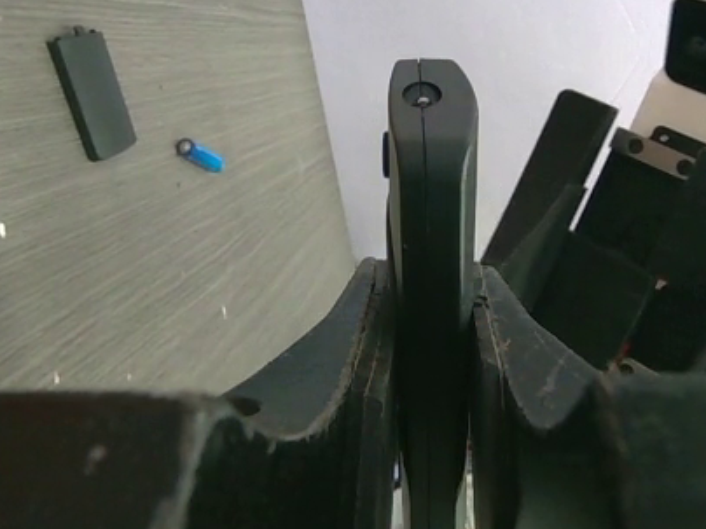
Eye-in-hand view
Weighing the remote @ (432, 189) against the flat black cover @ (93, 95) for camera distance, the nearer is the remote.
Based on the photo, the length of the flat black cover @ (93, 95) is estimated at 5.7 cm.
